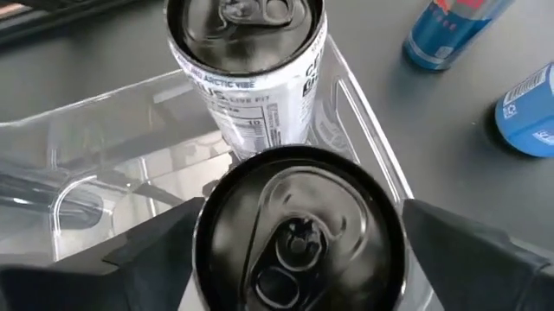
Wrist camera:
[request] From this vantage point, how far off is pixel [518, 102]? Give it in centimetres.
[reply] 20.7 cm
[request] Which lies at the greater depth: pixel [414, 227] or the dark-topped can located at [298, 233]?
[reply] Pixel [414, 227]
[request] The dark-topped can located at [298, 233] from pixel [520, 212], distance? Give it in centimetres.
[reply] 24.8 cm
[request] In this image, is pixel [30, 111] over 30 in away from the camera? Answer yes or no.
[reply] No
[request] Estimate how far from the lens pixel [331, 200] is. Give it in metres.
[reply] 0.081 m
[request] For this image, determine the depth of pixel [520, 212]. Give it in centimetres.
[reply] 22.8 cm
